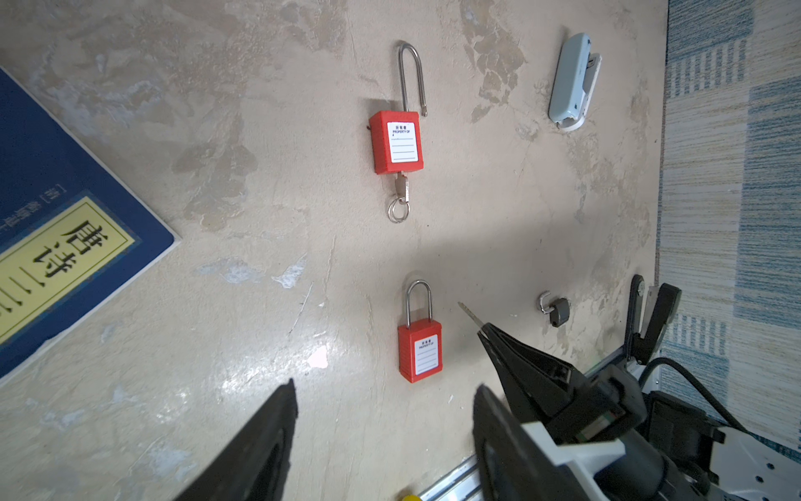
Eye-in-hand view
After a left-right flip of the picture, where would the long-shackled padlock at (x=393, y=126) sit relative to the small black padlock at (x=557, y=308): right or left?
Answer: right
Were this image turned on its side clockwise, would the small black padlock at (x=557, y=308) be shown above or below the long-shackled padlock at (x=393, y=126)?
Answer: below
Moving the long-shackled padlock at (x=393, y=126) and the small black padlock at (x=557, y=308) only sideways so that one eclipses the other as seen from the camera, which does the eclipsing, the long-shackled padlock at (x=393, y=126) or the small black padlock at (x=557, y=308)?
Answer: the long-shackled padlock
